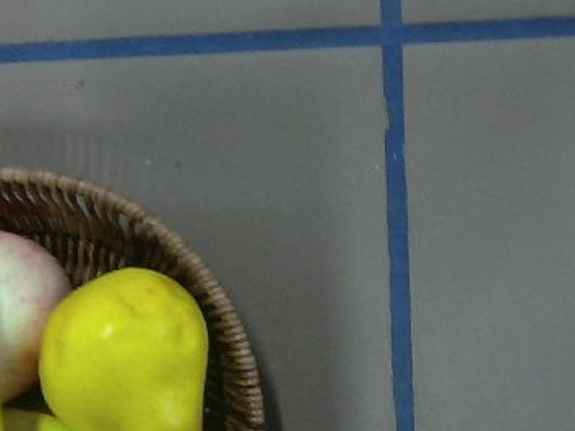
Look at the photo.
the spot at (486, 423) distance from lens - 0.365 metres
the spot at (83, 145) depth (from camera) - 0.389 metres
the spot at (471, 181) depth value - 0.355 metres
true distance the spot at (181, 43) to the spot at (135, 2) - 0.031 metres
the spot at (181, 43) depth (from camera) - 0.376 metres
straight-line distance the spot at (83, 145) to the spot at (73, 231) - 0.045 metres
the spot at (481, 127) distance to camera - 0.352 metres
